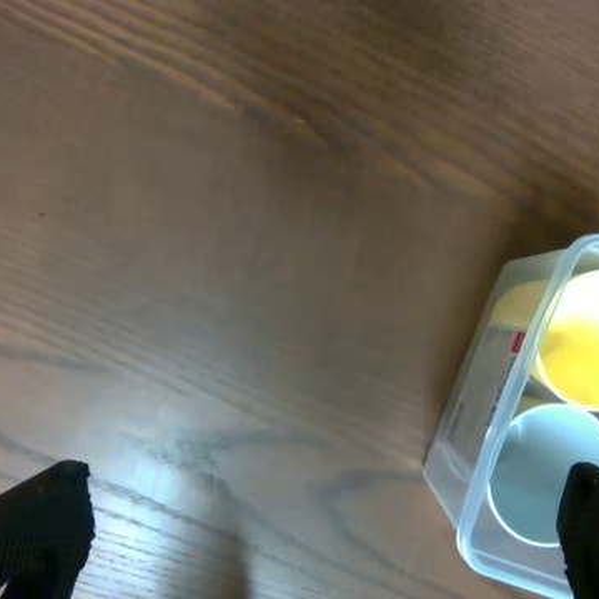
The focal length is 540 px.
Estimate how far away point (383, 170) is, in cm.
35.7
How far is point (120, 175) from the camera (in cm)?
33.4
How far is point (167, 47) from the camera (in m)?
0.335
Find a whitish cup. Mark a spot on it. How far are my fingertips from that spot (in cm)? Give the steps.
Where the fingertips would meet: at (313, 491), depth ~ 9.5 cm
Whitish cup: at (556, 435), depth ~ 28.5 cm
Forward = object depth - fingertip depth = 28.5 - 9.5 = 19.0 cm
Right of the fingertips ~ 12.6 cm
Down from the fingertips ~ 3.8 cm
Distance = sqrt(forward**2 + right**2 + down**2) = sqrt(19.0**2 + 12.6**2 + 3.8**2) = 23.1 cm
